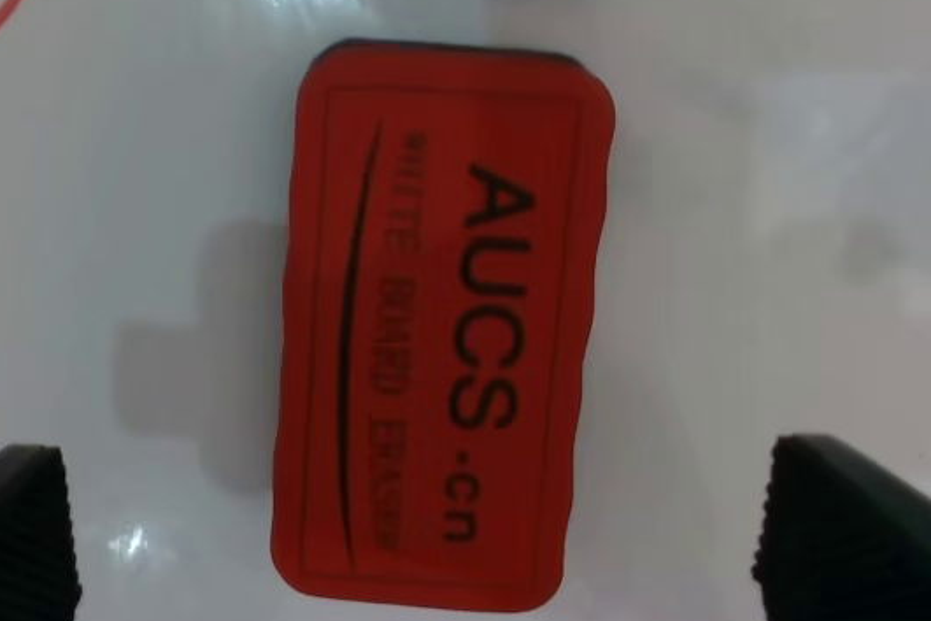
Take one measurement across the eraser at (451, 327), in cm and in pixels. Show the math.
Real size ≈ 5.4 cm
Endpoints: (285, 313), (587, 339)
Apparent size = √((587 − 285)² + (339 − 313)²) = 303 px
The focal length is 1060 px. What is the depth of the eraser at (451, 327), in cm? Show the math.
Depth = focal length × real size / apparent size = 1060 × 5.4 / 303 = 18.9 cm
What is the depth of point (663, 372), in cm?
21.1
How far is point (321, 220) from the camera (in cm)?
18.5
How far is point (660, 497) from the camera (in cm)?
21.5
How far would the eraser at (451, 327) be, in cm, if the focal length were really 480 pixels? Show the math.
Depth = focal length × real size / apparent size = 480 × 5.4 / 303 = 8.6 cm
